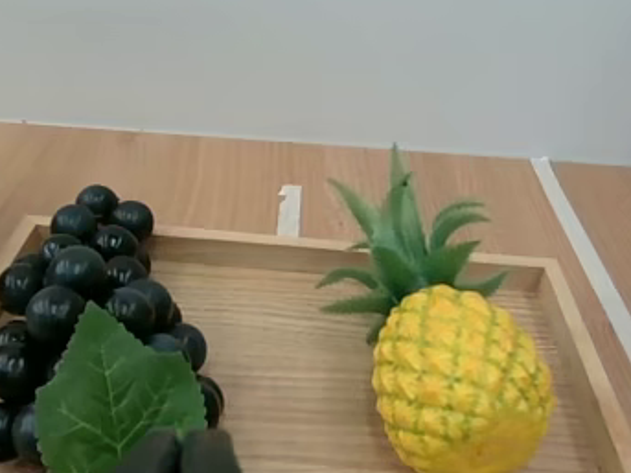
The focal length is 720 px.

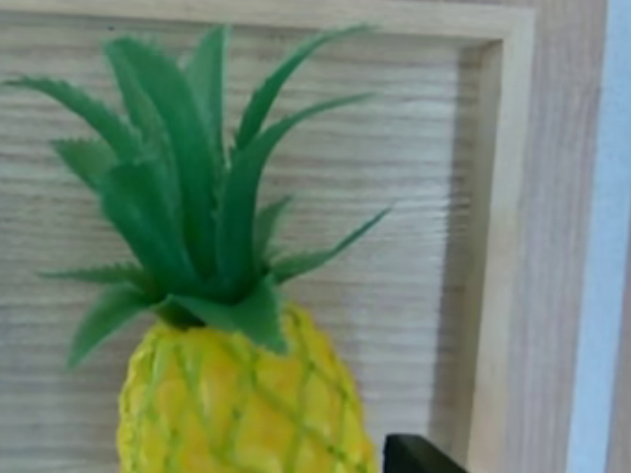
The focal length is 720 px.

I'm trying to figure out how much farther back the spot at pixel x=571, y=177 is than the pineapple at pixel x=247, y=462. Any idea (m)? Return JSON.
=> {"value_m": 0.068}
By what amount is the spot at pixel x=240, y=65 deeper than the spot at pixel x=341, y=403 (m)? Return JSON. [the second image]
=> {"value_m": 0.033}
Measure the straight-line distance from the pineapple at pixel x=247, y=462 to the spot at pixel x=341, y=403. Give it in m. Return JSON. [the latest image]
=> {"value_m": 0.024}
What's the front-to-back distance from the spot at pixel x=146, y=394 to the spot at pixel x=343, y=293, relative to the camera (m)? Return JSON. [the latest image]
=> {"value_m": 0.048}
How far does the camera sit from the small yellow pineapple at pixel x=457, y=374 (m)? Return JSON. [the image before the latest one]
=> {"value_m": 0.225}
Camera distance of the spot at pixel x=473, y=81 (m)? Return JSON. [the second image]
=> {"value_m": 0.189}
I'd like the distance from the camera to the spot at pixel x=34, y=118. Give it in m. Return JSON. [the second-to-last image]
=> {"value_m": 0.480}
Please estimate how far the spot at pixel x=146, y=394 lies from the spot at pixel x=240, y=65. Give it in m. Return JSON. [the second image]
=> {"value_m": 0.086}
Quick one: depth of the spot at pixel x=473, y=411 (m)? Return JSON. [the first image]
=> {"value_m": 0.222}
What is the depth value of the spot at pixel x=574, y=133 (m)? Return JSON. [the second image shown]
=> {"value_m": 0.202}
